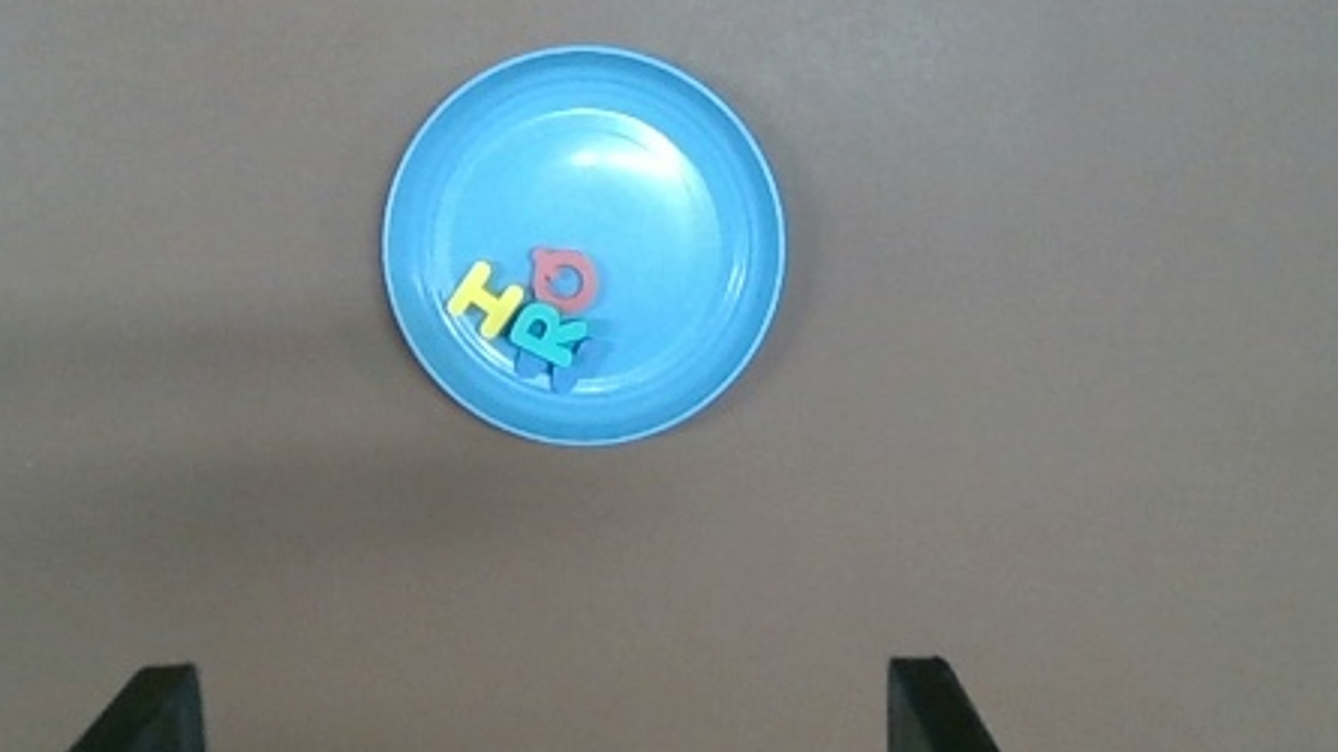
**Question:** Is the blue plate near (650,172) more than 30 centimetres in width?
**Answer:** No.

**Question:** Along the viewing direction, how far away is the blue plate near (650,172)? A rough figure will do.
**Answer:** Roughly 59 centimetres from the viewpoint.

